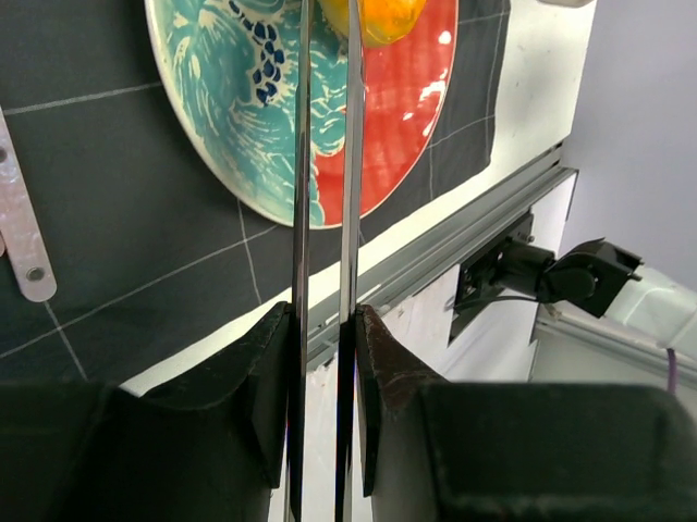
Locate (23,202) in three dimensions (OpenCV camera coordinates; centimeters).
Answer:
(-11.6, -2.3, 15.5)

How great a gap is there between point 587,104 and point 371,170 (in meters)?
0.566

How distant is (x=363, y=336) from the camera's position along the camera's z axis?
0.110 metres

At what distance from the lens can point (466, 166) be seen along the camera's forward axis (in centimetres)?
41.7

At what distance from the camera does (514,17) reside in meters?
0.403

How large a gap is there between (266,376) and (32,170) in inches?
5.25

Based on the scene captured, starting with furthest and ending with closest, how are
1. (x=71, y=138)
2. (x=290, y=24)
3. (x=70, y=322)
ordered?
(x=290, y=24) > (x=70, y=322) > (x=71, y=138)

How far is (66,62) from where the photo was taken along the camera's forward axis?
156mm

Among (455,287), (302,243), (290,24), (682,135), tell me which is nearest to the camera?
(302,243)

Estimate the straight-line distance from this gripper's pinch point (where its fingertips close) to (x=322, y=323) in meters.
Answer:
0.173

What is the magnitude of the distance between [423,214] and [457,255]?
0.107m

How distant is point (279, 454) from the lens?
11.4 centimetres

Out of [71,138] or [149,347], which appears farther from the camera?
[149,347]

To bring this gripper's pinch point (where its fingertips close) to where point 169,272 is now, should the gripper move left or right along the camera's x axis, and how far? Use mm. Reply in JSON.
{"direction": "left", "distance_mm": 81}

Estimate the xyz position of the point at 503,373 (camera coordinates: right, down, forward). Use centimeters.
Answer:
(30.7, 20.4, 79.9)

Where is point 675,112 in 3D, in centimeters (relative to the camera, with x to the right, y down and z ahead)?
(48.2, -21.9, 60.7)

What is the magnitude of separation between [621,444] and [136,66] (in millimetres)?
201

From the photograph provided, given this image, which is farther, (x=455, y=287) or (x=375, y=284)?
(x=455, y=287)

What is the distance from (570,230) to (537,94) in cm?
35.5

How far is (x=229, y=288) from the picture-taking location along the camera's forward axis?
247 millimetres

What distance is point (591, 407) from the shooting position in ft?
0.108

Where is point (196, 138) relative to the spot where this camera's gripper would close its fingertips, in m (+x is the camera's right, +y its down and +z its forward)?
(-0.054, -0.069, 0.026)

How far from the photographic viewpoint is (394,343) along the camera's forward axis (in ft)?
0.343

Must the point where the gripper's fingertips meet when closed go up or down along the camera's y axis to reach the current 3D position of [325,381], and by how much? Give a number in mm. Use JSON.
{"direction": "down", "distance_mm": 78}

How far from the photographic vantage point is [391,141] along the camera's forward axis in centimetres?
29.3

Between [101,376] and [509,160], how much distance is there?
0.469 metres

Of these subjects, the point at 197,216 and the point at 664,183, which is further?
the point at 664,183
